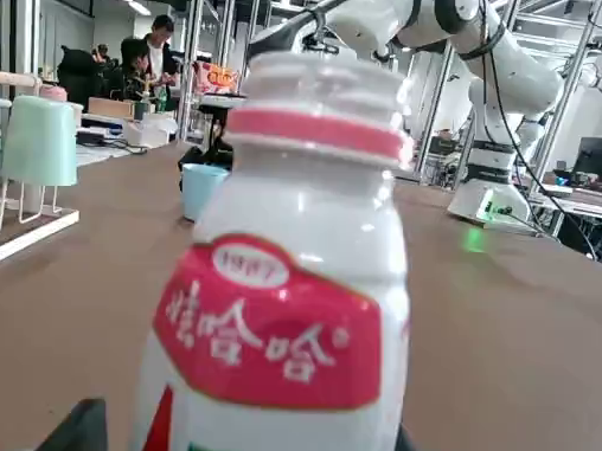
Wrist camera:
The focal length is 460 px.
In the photo, the bottle at [283, 360] is found to the right of the gripper.
